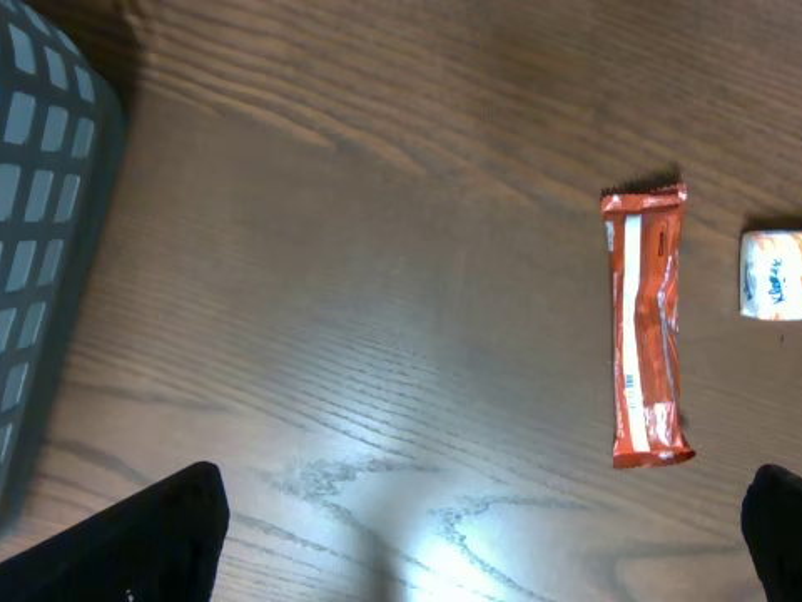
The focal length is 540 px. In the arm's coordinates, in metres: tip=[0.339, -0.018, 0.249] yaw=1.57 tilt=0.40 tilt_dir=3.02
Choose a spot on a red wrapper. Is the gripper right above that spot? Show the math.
Red wrapper: pixel (644, 216)
Spot straight below the gripper: (461, 328)
Error right in the image ≈ 0.115 m
Error up in the image ≈ 0.073 m
Image right, in the arm's axes = (cos(yaw), sin(yaw)) = (cos(1.57), sin(1.57)) = (0.001, 1.000)
Image up, in the arm's axes = (-sin(yaw), cos(yaw)) = (-1.000, 0.001)
Move = error right × image right + error up × image up = 0.115 × (0.001, 1.000) + 0.073 × (-1.000, 0.001) = (-0.073, 0.115) m
Target = tip + move = (0.339, -0.018) + (-0.073, 0.115) = (0.266, 0.097) m
Distance to move = √((-0.073)² + 0.115²) = 0.136 m
Lined up (within 0.02 m)? 0.136 ≥ 0.02, so no
